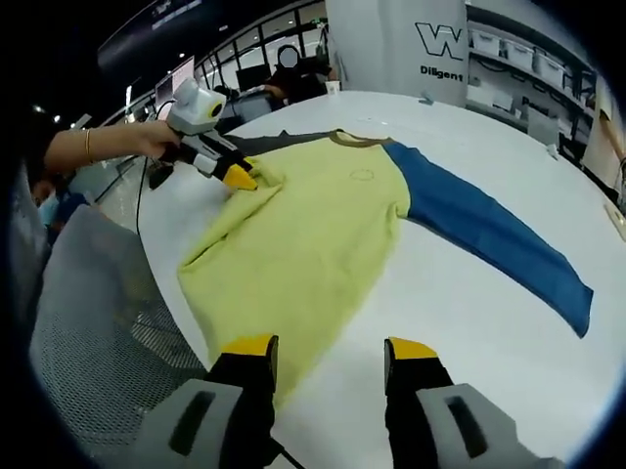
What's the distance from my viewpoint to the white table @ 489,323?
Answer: approximately 12.8cm
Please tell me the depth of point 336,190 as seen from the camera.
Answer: approximately 26.6cm
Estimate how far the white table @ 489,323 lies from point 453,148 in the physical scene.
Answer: approximately 37.0cm
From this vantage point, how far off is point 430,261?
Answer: approximately 18.1cm
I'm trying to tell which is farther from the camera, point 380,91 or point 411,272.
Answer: point 380,91
